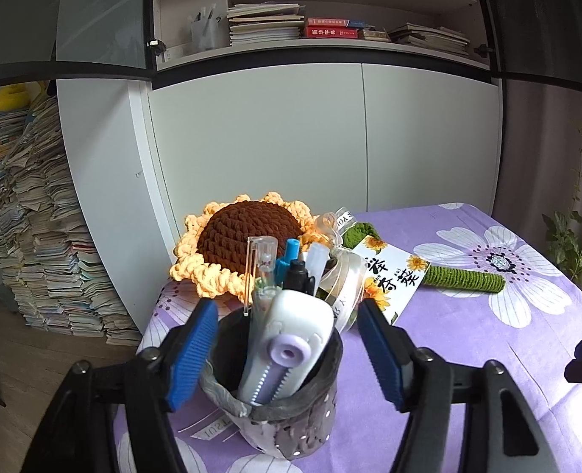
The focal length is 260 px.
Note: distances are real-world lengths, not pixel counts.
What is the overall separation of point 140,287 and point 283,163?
0.541m

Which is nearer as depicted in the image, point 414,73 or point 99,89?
point 99,89

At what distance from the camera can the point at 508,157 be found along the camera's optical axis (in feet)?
2.158

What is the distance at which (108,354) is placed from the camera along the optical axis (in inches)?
31.09

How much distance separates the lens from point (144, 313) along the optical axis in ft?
2.338

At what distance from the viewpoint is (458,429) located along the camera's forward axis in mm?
126

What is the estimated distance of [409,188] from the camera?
0.691 m

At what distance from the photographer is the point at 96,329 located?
83.5cm

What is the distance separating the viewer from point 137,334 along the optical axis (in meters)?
0.837

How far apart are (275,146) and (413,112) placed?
1.261 feet

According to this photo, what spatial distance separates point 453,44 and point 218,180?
0.913 metres

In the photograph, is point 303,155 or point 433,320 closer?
point 433,320

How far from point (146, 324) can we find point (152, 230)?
14.35 inches

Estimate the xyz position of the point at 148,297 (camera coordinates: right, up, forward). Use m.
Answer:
(-0.430, -0.184, 0.684)

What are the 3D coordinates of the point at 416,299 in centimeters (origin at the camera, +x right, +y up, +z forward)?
(14.3, -7.2, 26.8)

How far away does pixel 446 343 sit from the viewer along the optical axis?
205 millimetres

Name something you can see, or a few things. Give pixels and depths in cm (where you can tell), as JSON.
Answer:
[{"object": "green stem", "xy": [463, 278], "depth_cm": 25.5}, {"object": "grey dotted pen cup", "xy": [289, 421], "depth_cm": 9.0}, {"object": "purple flowered tablecloth", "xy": [480, 361], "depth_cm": 17.5}, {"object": "crocheted sunflower", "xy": [246, 234]}]

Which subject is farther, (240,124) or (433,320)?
(240,124)
